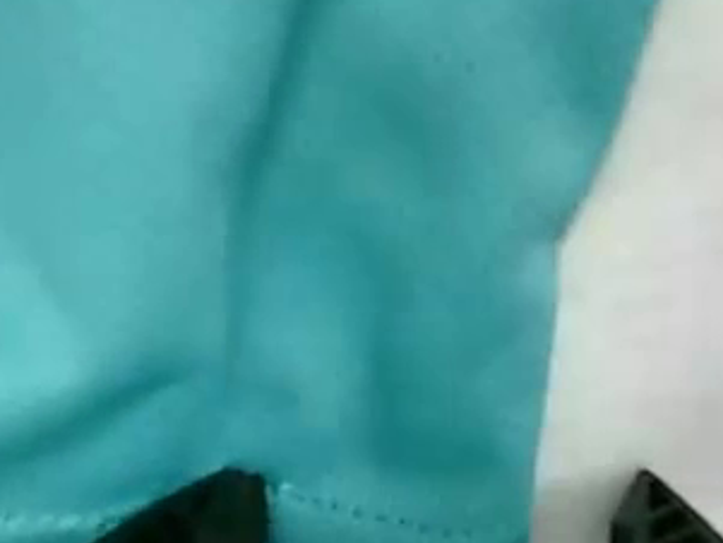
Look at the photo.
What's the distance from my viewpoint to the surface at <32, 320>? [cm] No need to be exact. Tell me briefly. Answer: Its depth is about 12 cm.
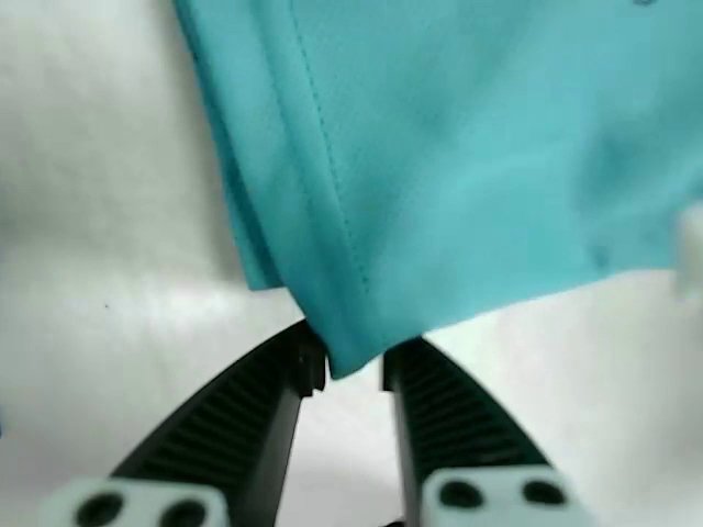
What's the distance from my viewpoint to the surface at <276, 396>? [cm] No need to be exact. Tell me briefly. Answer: Its depth is about 10 cm.
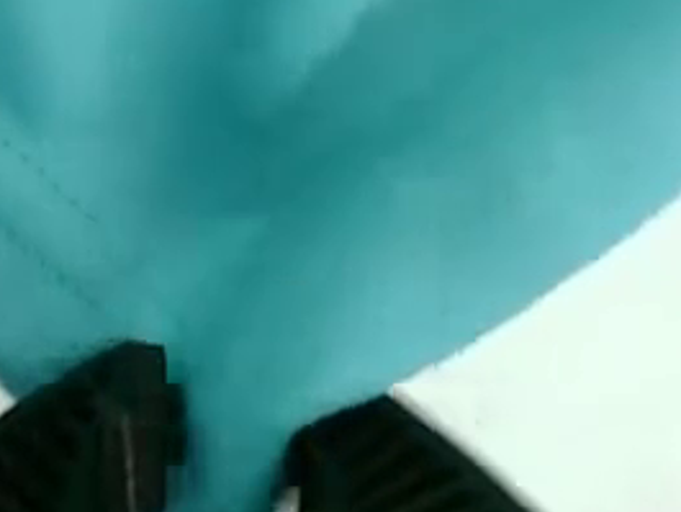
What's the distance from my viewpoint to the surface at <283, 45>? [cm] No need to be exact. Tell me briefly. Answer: Its depth is about 13 cm.
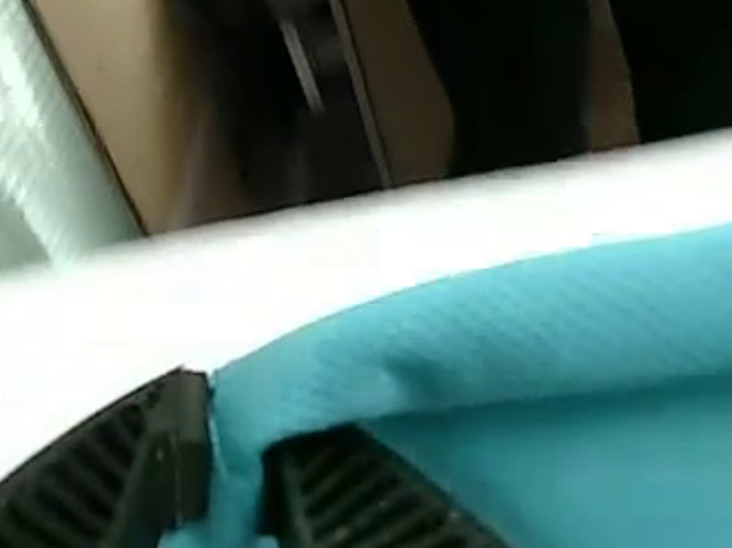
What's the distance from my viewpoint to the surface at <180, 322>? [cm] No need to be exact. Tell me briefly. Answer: Its depth is about 60 cm.
